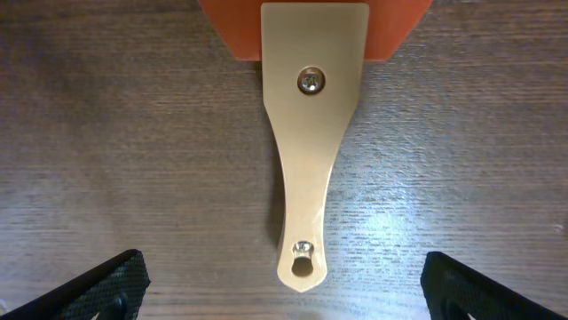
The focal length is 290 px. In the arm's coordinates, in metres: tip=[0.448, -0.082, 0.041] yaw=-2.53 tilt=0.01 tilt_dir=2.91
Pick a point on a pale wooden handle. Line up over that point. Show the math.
Pale wooden handle: pixel (312, 160)
Where the gripper would land: (281, 210)
Gap right in the picture: about 0.012 m
Gap up in the picture: about 0.024 m
Picture right, in the arm's axes = (cos(yaw), sin(yaw)) = (cos(-2.53), sin(-2.53)) = (-0.819, -0.574)
Picture up, in the arm's axes = (-sin(yaw), cos(yaw)) = (0.574, -0.819)
Move = gap right * picture right + gap up * picture up = 0.012 * (-0.819, -0.574) + 0.024 * (0.574, -0.819) = (0.004, -0.027) m
New position = tip + move = (0.448, -0.082) + (0.004, -0.027) = (0.452, -0.109) m
Length of the move = sqrt(0.004^2 + (-0.027)^2) = 0.027 m
Already lined up (within 0.02 m)? 0.027 >= 0.02, so no
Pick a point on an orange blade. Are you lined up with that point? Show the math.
Orange blade: pixel (232, 28)
Where the gripper would land: (281, 210)
Gap right in the picture: about -0.016 m
Gap up in the picture: about 0.071 m
Picture right, in the arm's axes = (cos(yaw), sin(yaw)) = (cos(-2.53), sin(-2.53)) = (-0.819, -0.574)
Picture up, in the arm's axes = (-sin(yaw), cos(yaw)) = (0.574, -0.819)
Move = gap right * picture right + gap up * picture up = -0.016 * (-0.819, -0.574) + 0.071 * (0.574, -0.819) = (0.054, -0.049) m
New position = tip + move = (0.448, -0.082) + (0.054, -0.049) = (0.502, -0.131) m
Length of the move = sqrt(0.054^2 + (-0.049)^2) = 0.073 m
Lined up (within 0.02 m)? 0.073 >= 0.02, so no
